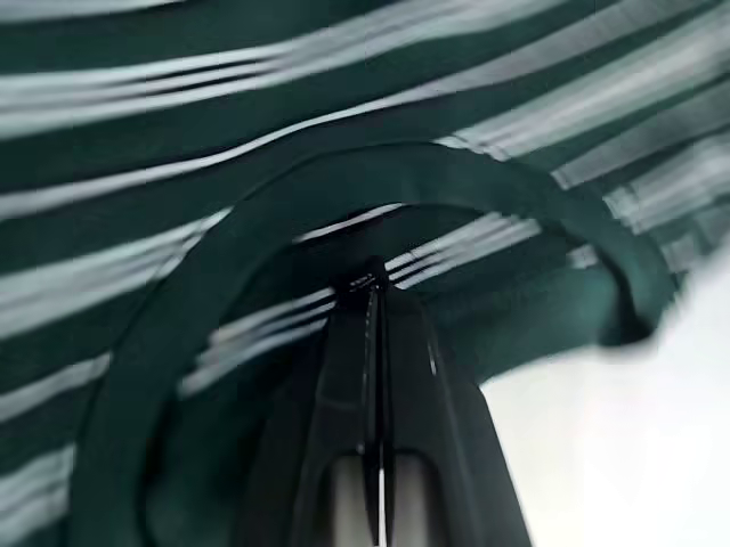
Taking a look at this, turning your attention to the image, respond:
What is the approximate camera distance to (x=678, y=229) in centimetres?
15.0

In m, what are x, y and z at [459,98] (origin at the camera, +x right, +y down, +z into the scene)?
(0.028, -0.060, 0.109)

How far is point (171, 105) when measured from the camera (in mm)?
98

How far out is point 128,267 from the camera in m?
0.10

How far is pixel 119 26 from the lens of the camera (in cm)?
9.4

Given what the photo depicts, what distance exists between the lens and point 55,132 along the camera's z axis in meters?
0.10

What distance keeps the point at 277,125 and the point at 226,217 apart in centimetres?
2.8

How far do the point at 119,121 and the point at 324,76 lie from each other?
0.06m

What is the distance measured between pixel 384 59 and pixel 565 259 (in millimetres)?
96

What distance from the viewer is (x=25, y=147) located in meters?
0.10

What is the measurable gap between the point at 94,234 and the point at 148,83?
46mm

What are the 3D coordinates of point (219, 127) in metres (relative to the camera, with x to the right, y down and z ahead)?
(-0.041, -0.044, 0.095)

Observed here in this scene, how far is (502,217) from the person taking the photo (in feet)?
0.39

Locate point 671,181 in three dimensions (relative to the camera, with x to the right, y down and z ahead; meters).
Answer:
(0.130, -0.046, 0.148)

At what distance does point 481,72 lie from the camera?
0.11m

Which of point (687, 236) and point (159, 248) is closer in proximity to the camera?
point (159, 248)

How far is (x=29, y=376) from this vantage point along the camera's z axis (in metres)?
0.10

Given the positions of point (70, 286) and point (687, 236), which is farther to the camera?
point (687, 236)

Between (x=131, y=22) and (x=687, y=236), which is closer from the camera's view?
(x=131, y=22)

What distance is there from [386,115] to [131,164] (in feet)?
0.24
